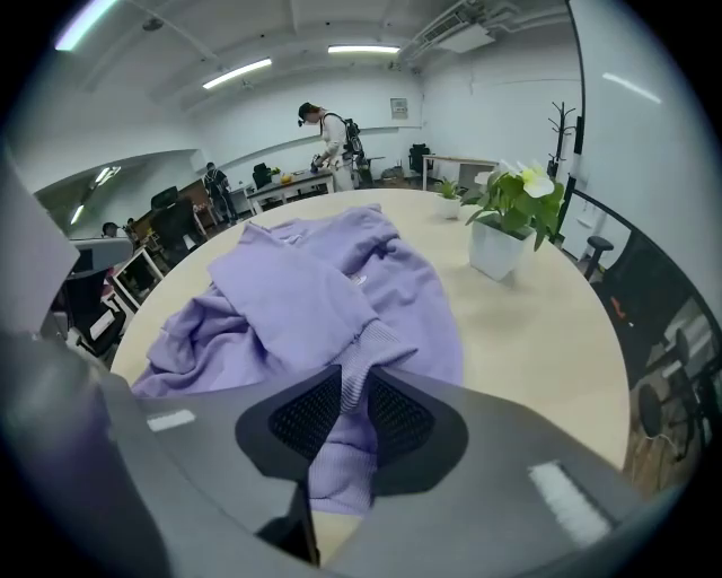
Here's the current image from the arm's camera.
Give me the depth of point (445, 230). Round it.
Approximately 31 cm.
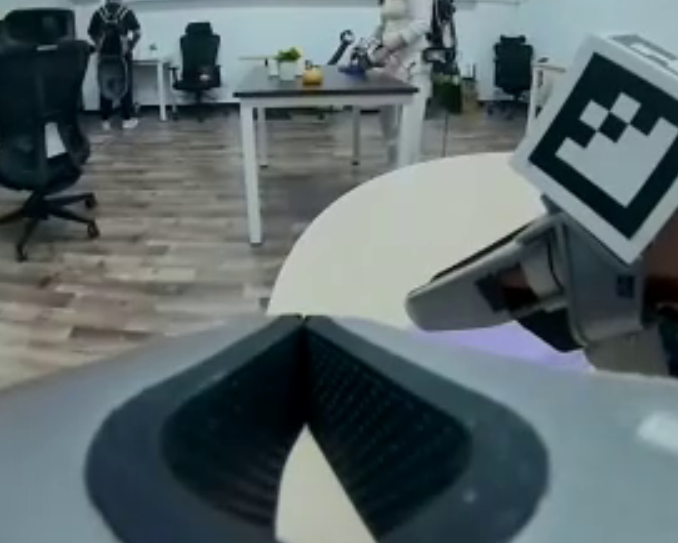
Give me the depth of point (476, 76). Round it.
Approximately 454 cm.
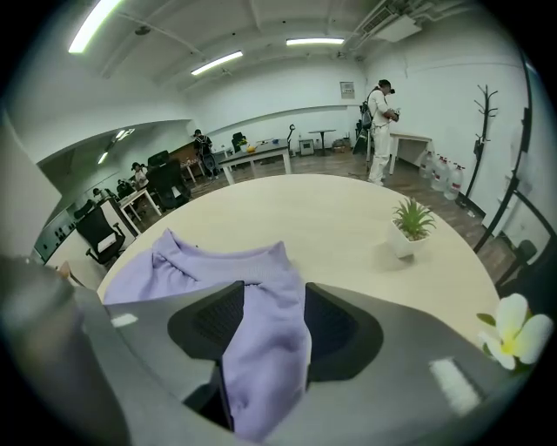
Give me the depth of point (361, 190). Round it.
Approximately 34 cm.
